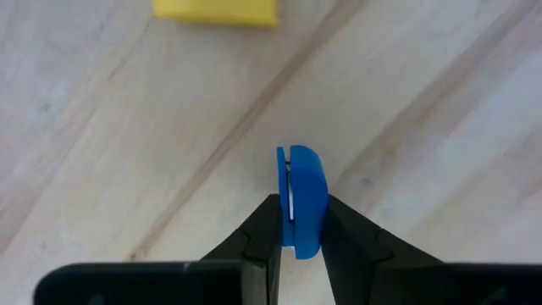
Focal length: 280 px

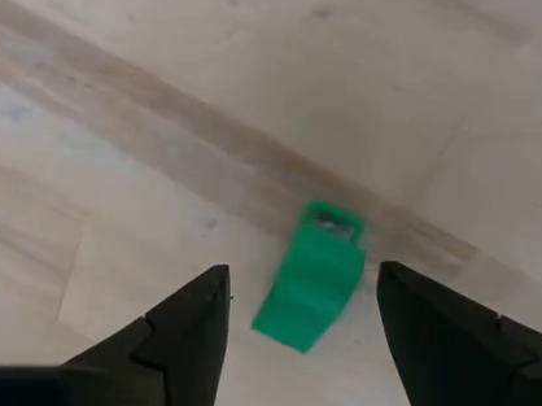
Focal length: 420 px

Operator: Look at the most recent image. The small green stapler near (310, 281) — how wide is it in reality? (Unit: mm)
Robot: about 17 millimetres
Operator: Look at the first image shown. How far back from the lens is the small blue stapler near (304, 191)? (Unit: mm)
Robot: about 95 millimetres
